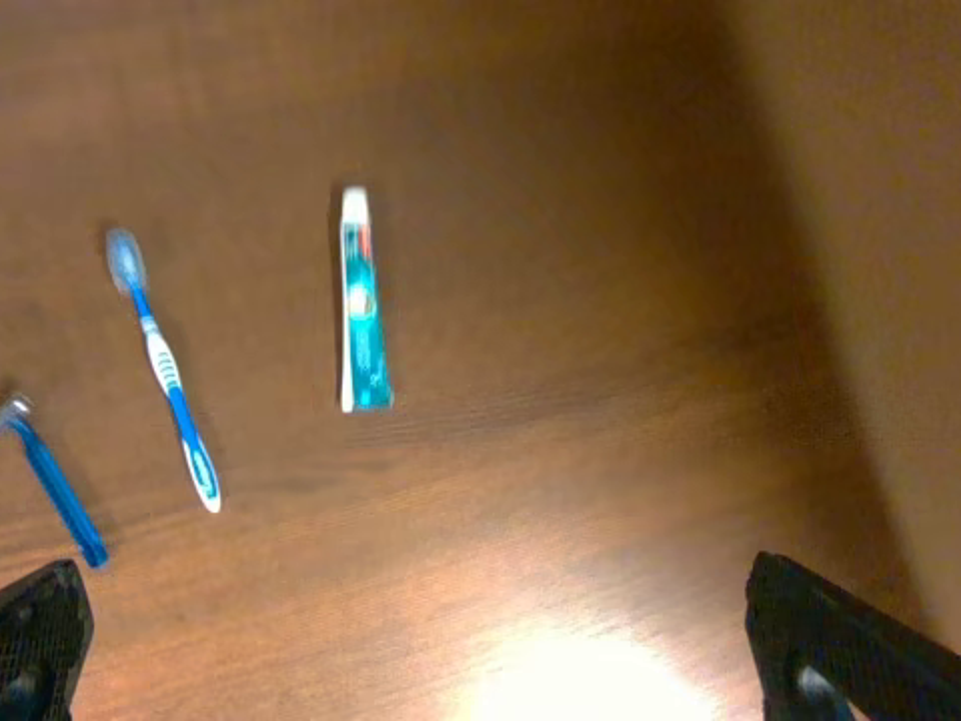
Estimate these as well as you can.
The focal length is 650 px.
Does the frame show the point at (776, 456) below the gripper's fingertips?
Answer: No.
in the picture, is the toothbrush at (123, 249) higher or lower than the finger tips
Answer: Higher.
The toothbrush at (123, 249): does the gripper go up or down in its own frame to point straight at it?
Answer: Down.
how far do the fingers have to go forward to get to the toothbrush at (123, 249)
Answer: Approximately 0.323m.
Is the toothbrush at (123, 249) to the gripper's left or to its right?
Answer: left
